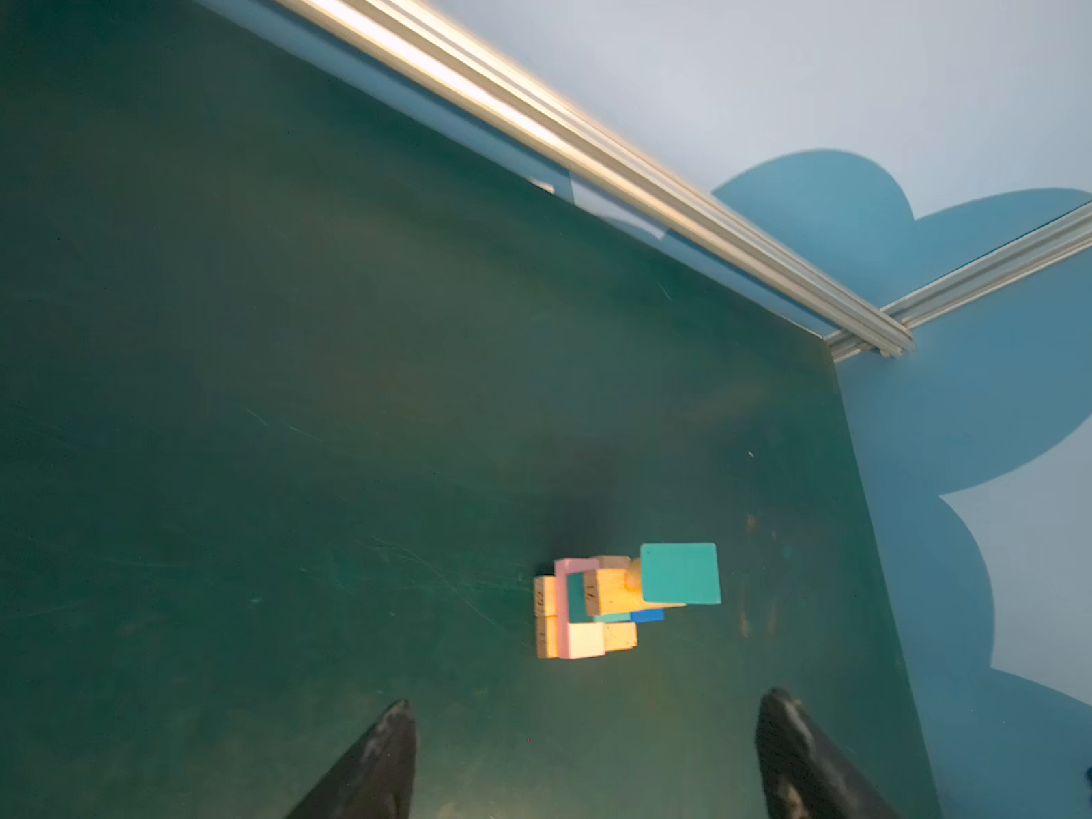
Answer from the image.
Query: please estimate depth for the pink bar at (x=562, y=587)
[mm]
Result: 308 mm
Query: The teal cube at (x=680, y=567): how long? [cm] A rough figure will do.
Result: 4 cm
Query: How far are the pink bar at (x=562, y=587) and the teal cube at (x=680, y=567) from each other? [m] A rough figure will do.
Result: 0.09 m
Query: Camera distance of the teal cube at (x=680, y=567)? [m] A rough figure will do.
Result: 0.25 m
